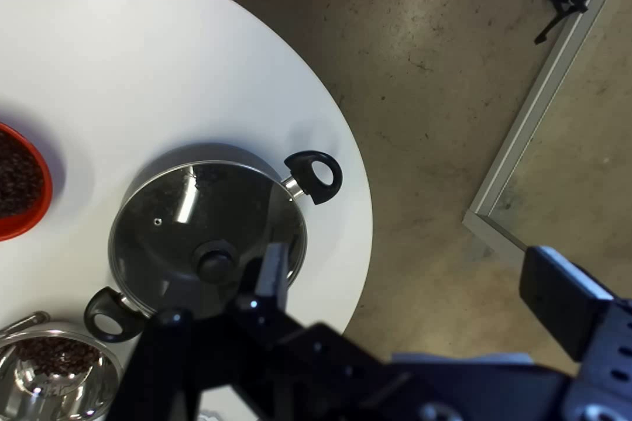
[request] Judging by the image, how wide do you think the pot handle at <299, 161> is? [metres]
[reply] about 0.056 m
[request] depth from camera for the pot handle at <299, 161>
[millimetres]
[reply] about 534 mm
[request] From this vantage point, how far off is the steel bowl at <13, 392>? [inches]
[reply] about 23.9 in
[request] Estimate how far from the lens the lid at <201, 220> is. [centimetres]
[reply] about 52.3 cm
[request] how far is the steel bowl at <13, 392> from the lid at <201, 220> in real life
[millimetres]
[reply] about 389 mm
